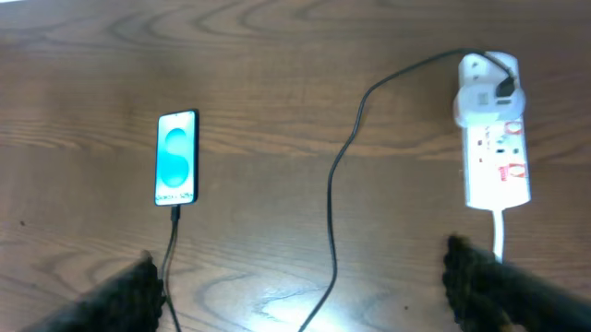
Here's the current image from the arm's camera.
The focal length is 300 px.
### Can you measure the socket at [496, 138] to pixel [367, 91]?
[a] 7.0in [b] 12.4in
a

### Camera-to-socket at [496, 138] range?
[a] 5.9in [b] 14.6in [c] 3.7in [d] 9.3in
b

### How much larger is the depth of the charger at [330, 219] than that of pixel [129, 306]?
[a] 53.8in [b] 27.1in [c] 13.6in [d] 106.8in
c

